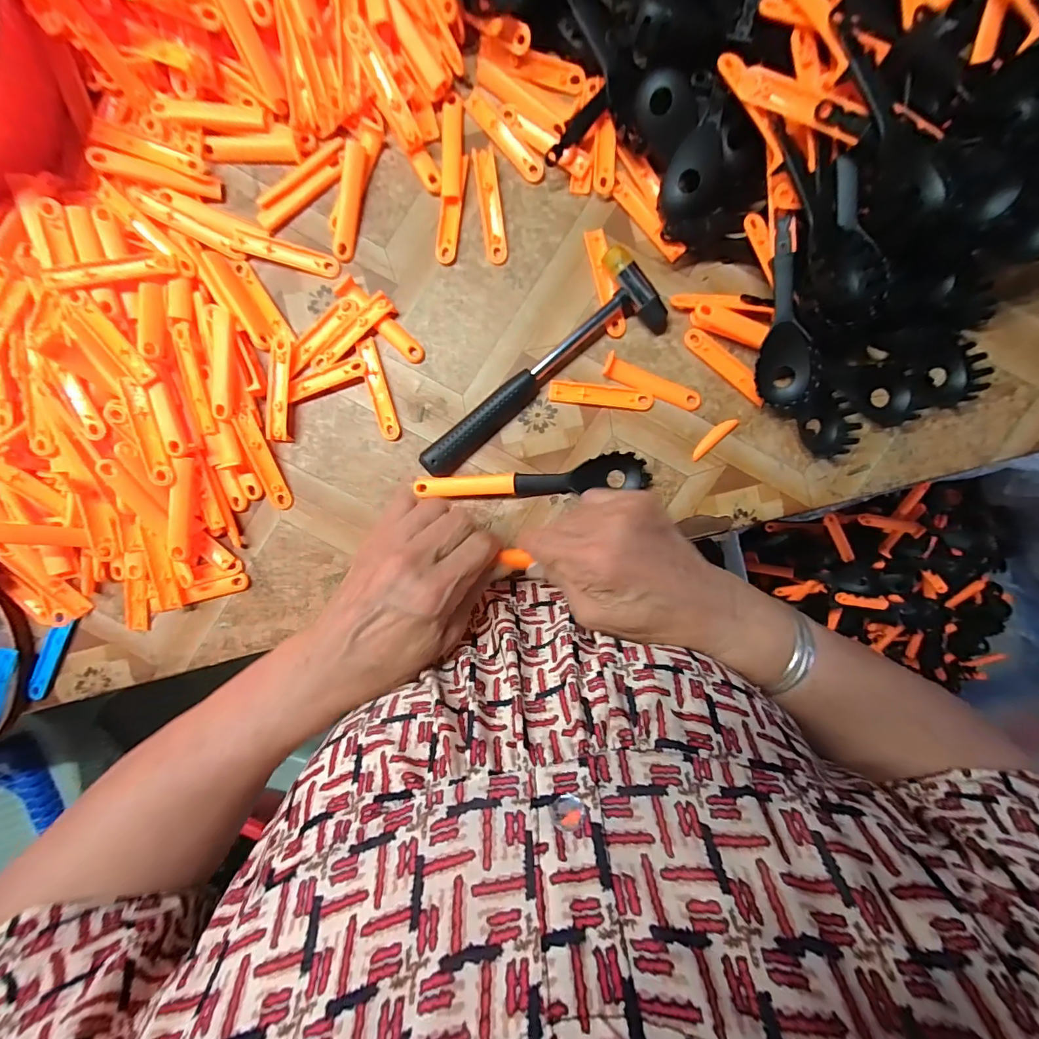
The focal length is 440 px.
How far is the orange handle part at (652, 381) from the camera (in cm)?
32.9
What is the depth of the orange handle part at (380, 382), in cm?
33.4
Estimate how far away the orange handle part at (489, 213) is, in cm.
32.3
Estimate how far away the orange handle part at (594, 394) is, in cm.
33.2
